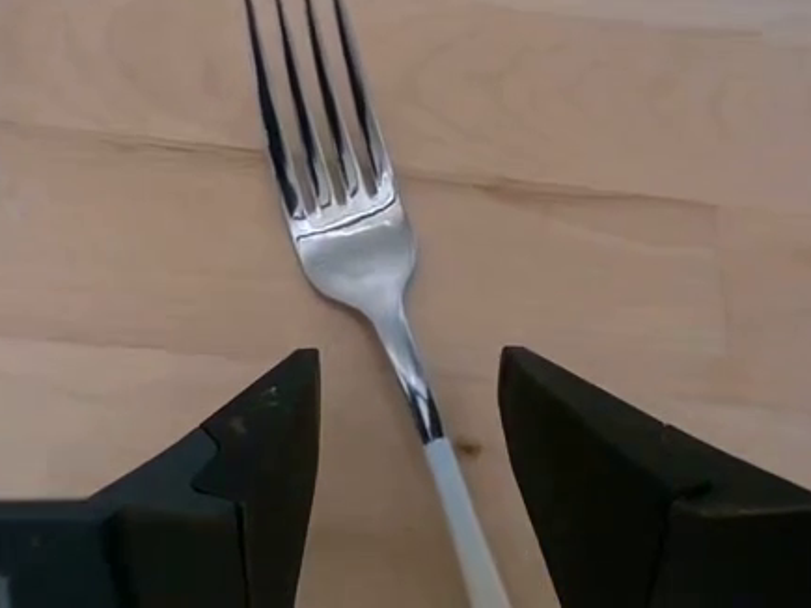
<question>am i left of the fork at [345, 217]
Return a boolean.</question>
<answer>false</answer>
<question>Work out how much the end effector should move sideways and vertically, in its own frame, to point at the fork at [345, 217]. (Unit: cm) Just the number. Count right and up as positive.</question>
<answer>[-1.1, 2.1]</answer>
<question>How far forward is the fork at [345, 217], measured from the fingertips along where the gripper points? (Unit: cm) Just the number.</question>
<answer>3.8</answer>
